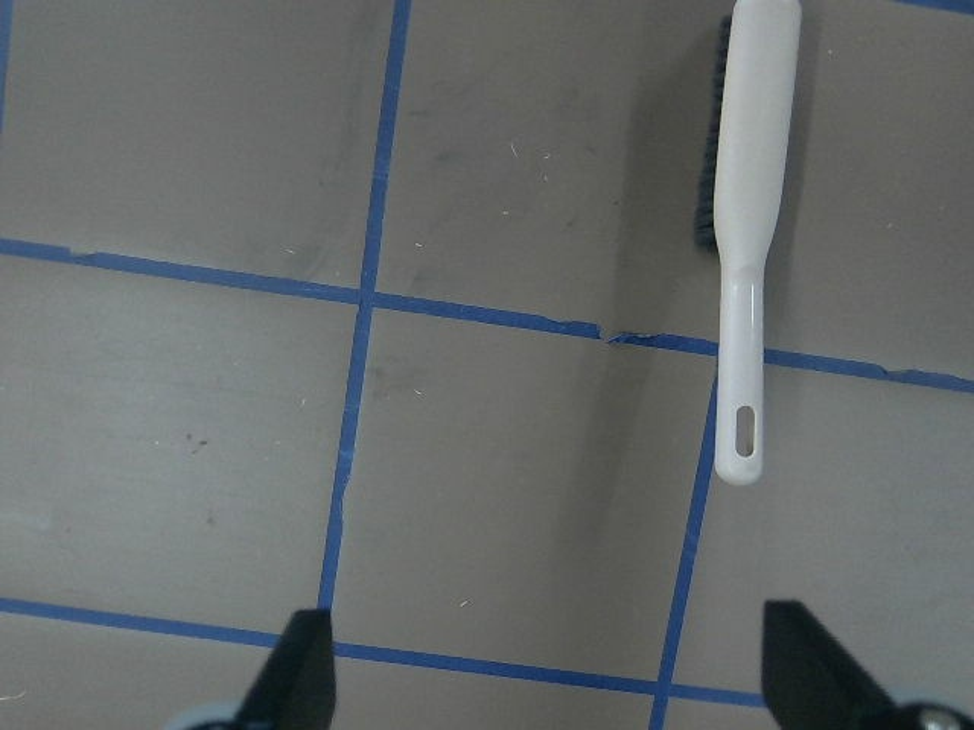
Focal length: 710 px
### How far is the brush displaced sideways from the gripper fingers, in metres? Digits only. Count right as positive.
0.127

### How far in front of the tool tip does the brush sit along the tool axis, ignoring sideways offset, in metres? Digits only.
0.252

